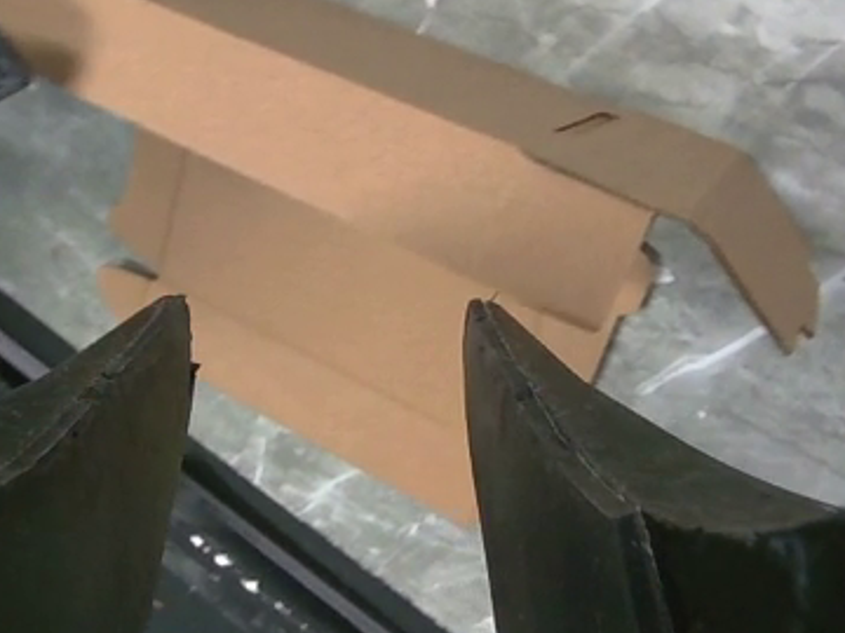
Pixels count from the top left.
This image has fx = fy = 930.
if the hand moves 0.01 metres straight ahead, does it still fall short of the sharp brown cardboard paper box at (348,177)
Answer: yes
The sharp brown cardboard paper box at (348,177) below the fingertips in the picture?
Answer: no
